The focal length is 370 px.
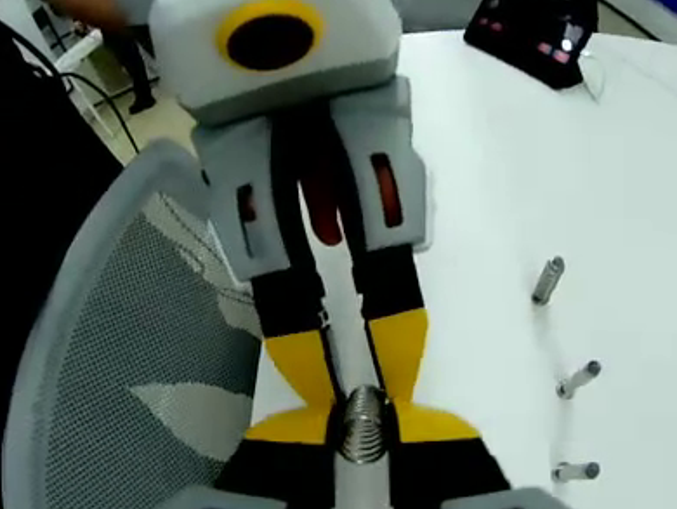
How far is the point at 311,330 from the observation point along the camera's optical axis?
0.123 m

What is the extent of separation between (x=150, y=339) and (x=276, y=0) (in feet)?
0.924

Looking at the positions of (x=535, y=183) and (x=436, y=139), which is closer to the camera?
(x=535, y=183)

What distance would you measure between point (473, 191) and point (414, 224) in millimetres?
267

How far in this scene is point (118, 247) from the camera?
0.259m

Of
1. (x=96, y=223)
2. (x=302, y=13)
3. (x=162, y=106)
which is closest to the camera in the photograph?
(x=302, y=13)

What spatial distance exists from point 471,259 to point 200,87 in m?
0.275

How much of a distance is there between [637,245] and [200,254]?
42.8 cm

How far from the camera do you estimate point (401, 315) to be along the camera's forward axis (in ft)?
0.390

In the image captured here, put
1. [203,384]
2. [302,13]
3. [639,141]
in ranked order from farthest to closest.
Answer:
1. [639,141]
2. [203,384]
3. [302,13]

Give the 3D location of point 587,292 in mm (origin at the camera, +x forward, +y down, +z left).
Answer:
(264, 37, -215)

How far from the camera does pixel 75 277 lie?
22.6cm

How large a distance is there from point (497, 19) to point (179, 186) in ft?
1.835

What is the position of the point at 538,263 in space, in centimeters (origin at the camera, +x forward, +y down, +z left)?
(29.3, 1.0, -17.9)

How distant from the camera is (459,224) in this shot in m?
0.336

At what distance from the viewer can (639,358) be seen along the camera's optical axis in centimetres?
21.7

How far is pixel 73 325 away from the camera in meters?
0.219

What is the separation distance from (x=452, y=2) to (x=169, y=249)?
1320 millimetres

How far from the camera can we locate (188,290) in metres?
0.313

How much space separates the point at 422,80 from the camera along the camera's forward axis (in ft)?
1.632

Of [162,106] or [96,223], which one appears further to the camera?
[162,106]

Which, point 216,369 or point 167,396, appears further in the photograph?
point 216,369

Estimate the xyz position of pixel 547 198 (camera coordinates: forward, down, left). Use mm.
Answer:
(328, -55, -214)
